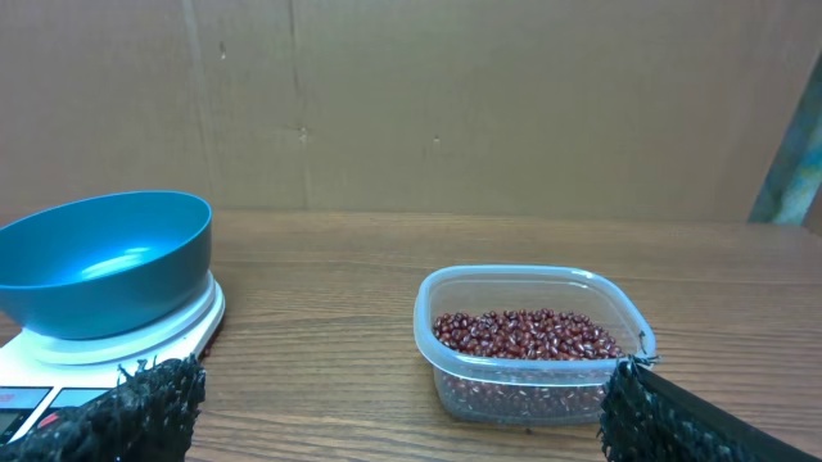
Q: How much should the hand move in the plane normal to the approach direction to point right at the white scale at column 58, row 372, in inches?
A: left: 10.2 / down: 6.0
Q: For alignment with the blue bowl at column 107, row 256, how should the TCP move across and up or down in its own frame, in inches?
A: left: 11.6 / down: 4.7
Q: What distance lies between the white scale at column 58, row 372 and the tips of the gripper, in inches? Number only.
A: 13.5
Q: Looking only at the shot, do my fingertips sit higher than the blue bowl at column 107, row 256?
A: no
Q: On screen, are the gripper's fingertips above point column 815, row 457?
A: yes
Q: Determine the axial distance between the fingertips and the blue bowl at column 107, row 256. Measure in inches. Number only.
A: 11.1
